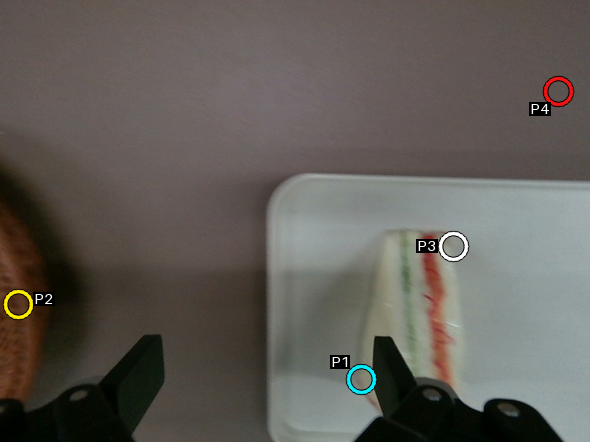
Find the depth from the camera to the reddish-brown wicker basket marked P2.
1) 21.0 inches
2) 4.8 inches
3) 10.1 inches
3
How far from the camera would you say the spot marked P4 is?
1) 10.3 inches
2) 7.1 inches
1
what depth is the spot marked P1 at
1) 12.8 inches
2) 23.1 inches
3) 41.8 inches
1
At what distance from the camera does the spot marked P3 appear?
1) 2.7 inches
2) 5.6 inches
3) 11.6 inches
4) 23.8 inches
3
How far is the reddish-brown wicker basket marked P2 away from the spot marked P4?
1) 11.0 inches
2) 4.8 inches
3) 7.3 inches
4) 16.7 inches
4
